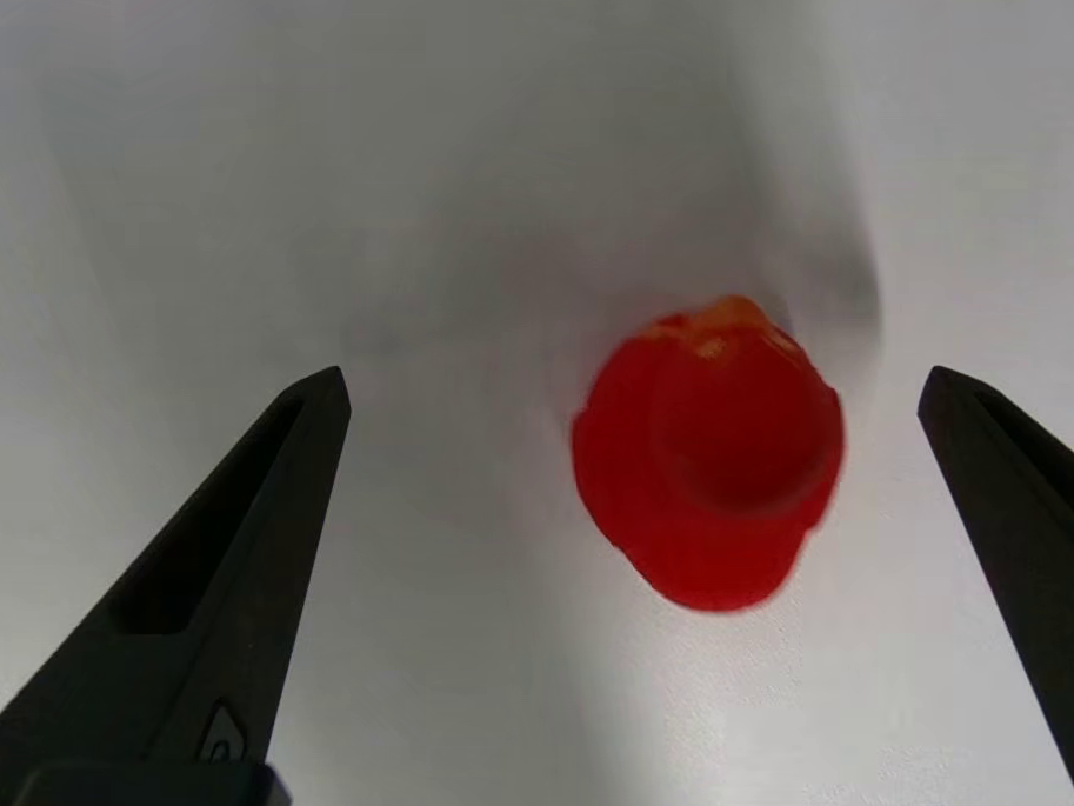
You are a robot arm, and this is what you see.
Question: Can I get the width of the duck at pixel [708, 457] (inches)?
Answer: 1.7

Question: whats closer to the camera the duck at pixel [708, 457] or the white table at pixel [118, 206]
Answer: duck

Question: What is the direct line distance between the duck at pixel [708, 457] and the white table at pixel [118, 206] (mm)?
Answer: 104

